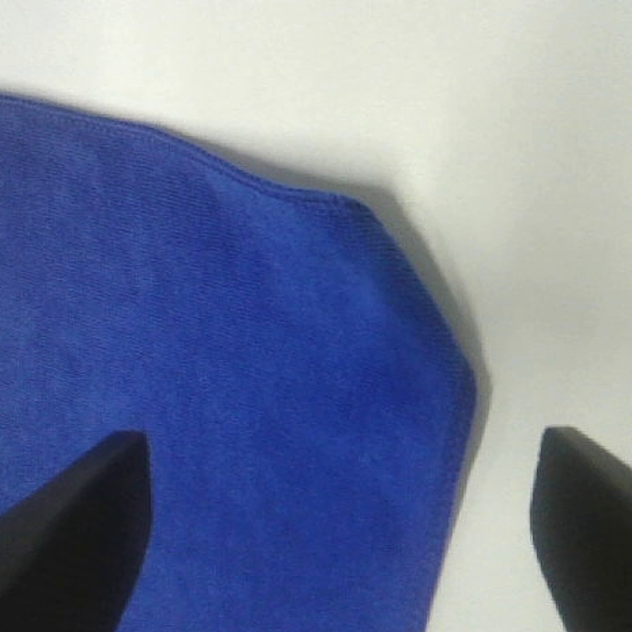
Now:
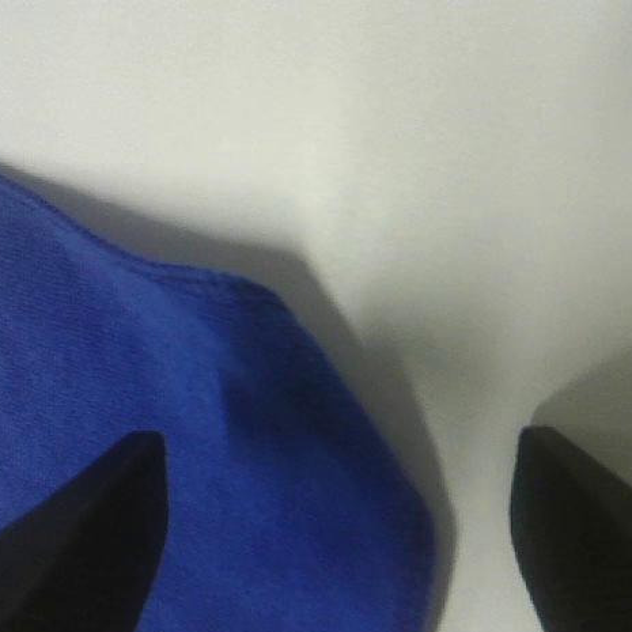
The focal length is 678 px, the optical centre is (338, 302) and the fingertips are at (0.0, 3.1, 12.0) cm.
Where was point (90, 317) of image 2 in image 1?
[226, 240]
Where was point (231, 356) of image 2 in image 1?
[341, 258]
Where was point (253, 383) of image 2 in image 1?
[353, 279]
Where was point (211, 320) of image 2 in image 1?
[331, 229]
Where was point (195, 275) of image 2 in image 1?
[321, 196]
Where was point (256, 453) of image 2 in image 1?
[347, 334]
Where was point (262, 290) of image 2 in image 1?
[367, 208]
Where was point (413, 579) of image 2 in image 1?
[460, 415]
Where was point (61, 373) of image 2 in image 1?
[199, 283]
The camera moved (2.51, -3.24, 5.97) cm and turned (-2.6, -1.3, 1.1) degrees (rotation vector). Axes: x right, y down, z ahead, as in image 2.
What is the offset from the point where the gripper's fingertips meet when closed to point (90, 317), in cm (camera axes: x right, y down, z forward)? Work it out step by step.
Match in image 1: (226, 240)
Lens distortion: small
Corrected for the turn = (226, 240) rotated by (2.6, 1.3, -1.1) degrees = (240, 211)
Disparity in x = 240 - 90 = 150 px
Pixels from centre = 240 - 338 = -98 px
Depth = (focal length * move right - pixels from centre * move ahead) / disparity = (678 * 2.51 - (-98) * 5.97) / 150 = (1701.78 - (-585.06)) / 150 = 2286.84 / 150 = 15.2 cm
Right of the camera = (x - centre x) * depth / focal length = (90 - 338) * 15.2 / 678 = -5.6 cm
Down from the camera = (y - centre y) * depth / focal length = (317 - 302) * 15.2 / 678 = 0.3 cm
Offset = (right, down, depth) - fingertips = (-5.6, 0.3, 15.2) - (0.0, 3.1, 12.0) = (-5.6, -2.8, 3.2) cm
If I closed now, would that point be between the fingertips? no
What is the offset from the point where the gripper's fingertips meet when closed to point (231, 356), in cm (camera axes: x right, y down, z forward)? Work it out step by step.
Match in image 1: (341, 258)
Lens distortion: small
Corrected for the turn = (341, 258) rotated by (2.6, 1.3, -1.1) degrees = (355, 227)
Disparity in y = 227 - 356 = -129 px
Pixels from centre = 227 - 302 = -75 px
Depth = (focal length * move down - pixels from centre * move ahead) / disparity = (678 * (-3.24) - (-75) * 5.97) / (-129) = (-2196.72 - (-447.75)) / (-129) = -1748.97 / (-129) = 13.6 cm
Right of the camera = (x - centre x) * depth / focal length = (231 - 338) * 13.6 / 678 = -2.1 cm
Down from the camera = (y - centre y) * depth / focal length = (356 - 302) * 13.6 / 678 = 1.1 cm
Offset = (right, down, depth) - fingertips = (-2.1, 1.1, 13.6) - (0.0, 3.1, 12.0) = (-2.1, -2.0, 1.6) cm
If I closed now, would that point be between the fingertips? no
